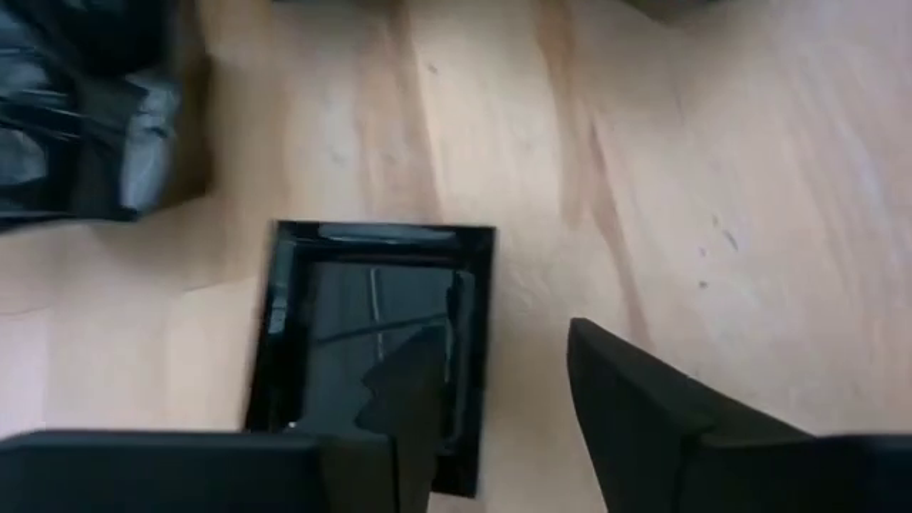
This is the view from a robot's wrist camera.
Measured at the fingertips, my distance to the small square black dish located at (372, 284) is 1.4 in.
